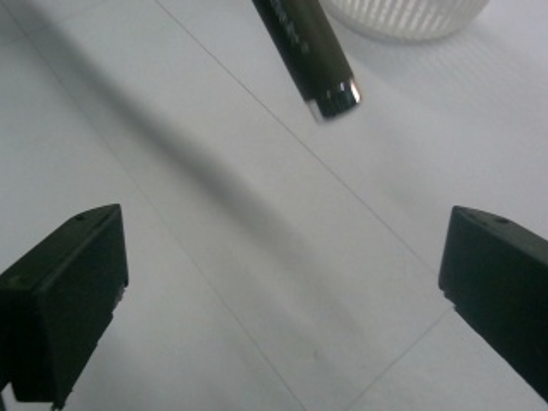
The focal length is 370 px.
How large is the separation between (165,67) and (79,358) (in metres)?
0.214

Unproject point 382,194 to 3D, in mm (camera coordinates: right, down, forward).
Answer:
(60, -6, 212)

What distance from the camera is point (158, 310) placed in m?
0.174

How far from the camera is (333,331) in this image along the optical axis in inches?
6.96

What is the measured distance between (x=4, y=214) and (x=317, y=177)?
0.172 m

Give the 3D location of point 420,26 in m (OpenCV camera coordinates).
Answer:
(0.097, -0.119, 0.253)

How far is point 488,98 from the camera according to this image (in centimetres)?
25.0

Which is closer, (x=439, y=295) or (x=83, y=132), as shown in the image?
(x=439, y=295)

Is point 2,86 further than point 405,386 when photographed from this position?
Yes

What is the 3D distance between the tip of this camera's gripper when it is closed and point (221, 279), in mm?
82

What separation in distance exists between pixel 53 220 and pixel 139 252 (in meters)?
0.051

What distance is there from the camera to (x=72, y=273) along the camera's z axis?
0.068m

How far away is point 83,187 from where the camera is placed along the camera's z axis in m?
0.199

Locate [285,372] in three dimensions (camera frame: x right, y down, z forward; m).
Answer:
(0.005, 0.075, 0.167)

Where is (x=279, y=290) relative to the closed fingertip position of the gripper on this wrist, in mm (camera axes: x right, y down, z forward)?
(1, 35, 71)

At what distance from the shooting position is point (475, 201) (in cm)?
21.4

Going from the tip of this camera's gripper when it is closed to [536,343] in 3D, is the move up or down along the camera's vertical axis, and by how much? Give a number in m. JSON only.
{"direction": "down", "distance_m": 0.020}

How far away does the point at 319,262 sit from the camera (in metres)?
0.191

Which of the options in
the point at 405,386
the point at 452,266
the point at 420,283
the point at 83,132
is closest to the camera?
the point at 452,266

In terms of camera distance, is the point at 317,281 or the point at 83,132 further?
the point at 83,132

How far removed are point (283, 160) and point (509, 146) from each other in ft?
0.452

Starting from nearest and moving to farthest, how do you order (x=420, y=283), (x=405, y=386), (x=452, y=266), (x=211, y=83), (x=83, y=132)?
(x=452, y=266) → (x=405, y=386) → (x=420, y=283) → (x=83, y=132) → (x=211, y=83)

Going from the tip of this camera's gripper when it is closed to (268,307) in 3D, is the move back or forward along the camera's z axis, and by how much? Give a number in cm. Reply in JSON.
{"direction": "forward", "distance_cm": 6.7}

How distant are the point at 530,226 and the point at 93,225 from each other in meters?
0.219

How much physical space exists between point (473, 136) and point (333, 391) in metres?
0.171

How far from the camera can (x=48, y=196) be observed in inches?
7.69

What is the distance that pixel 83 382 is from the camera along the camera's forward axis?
0.158 metres
